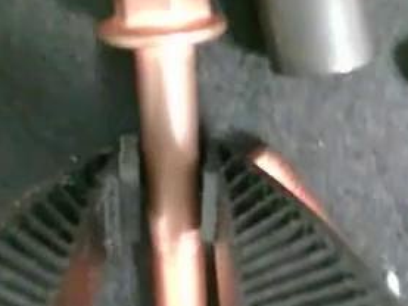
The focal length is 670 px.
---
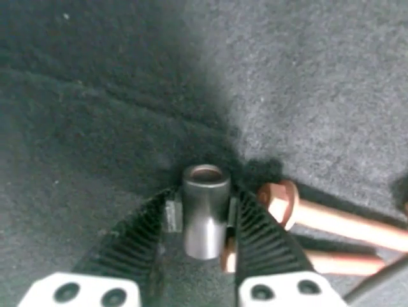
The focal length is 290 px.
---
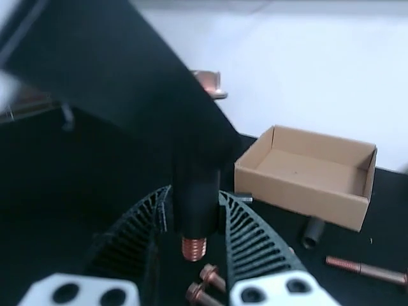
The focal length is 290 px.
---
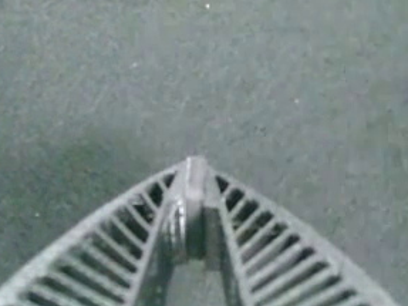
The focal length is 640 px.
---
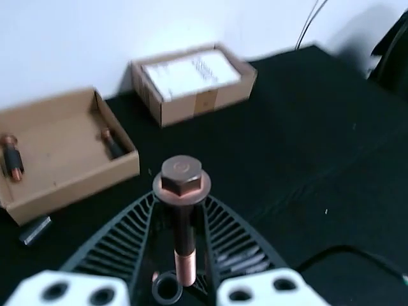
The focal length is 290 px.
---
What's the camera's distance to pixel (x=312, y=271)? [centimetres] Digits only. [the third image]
21.0
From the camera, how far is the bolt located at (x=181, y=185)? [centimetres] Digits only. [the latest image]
11.0
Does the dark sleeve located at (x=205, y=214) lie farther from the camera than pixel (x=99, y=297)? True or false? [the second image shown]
true
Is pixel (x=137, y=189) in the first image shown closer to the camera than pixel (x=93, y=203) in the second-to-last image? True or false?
true
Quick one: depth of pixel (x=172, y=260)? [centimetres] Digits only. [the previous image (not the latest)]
11.8
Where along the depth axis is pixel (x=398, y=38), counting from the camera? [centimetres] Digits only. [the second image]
10.9
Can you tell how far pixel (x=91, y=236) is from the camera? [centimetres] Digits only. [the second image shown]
15.8
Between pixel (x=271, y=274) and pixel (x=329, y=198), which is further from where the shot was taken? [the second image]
pixel (x=329, y=198)
